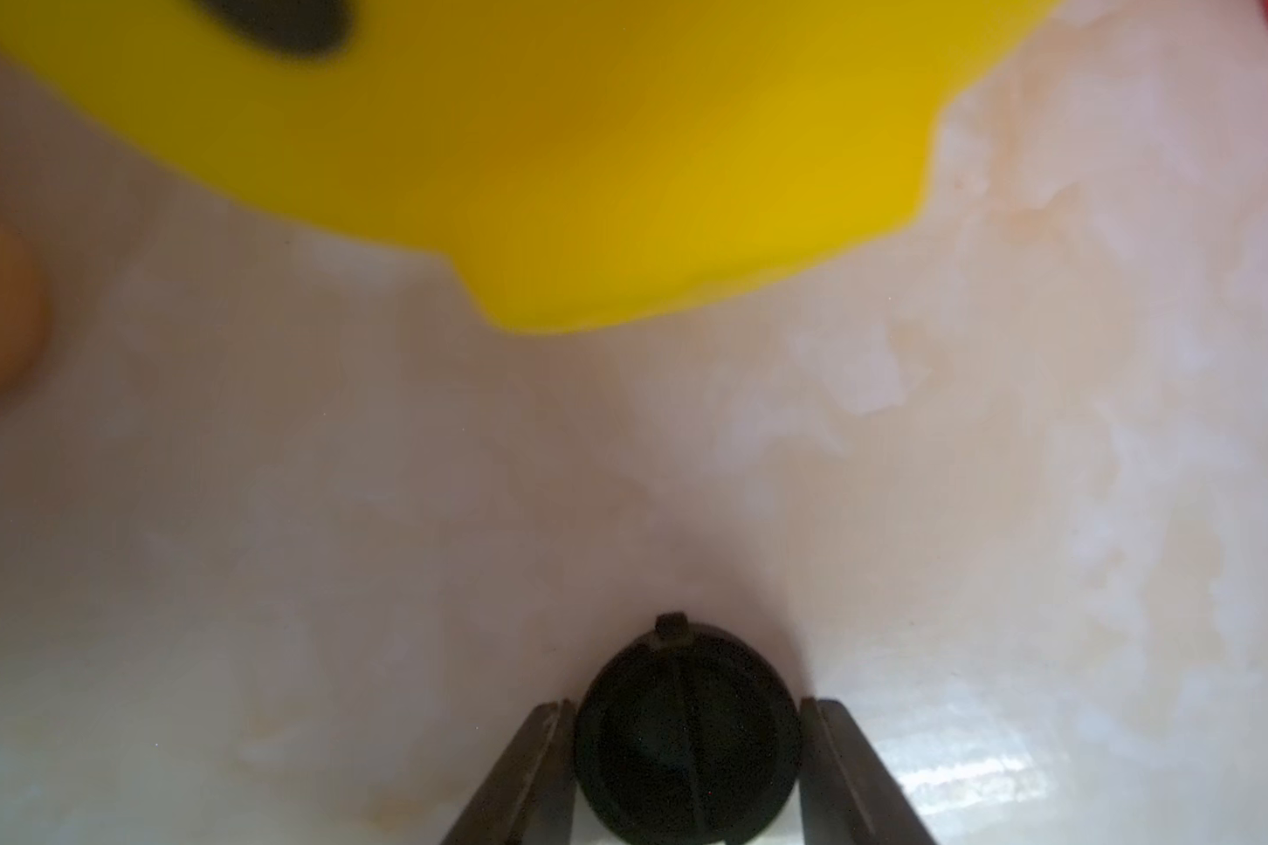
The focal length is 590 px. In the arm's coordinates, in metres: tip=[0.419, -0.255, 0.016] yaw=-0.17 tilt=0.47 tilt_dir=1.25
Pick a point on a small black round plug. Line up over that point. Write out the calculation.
Small black round plug: pixel (685, 759)
Spot straight below the gripper: (680, 738)
Error right in the picture ≈ 0.001 m
Error up in the picture ≈ -0.002 m
Picture right, in the arm's axes = (cos(yaw), sin(yaw)) = (cos(-0.17), sin(-0.17)) = (0.986, -0.169)
Picture up, in the arm's axes = (-sin(yaw), cos(yaw)) = (0.169, 0.986)
Move = error right × picture right + error up × picture up = 0.001 × (0.986, -0.169) + (-0.002) × (0.169, 0.986) = (0.001, -0.002) m
New position = tip + move = (0.419, -0.255) + (0.001, -0.002) = (0.420, -0.257) m
Length of the move = √(0.001² + (-0.002)²) = 0.002 m
Lined up to begin with (within 0.02 m)? 0.002 < 0.02, so yes
